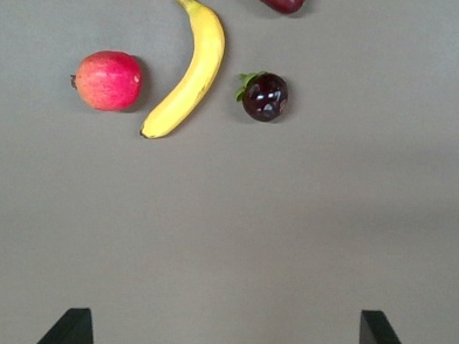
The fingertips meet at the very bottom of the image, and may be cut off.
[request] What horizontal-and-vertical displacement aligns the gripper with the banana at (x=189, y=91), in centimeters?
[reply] Left: 7.2 cm; up: 11.4 cm.
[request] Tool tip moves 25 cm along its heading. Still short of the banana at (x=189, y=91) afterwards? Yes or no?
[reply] Yes.
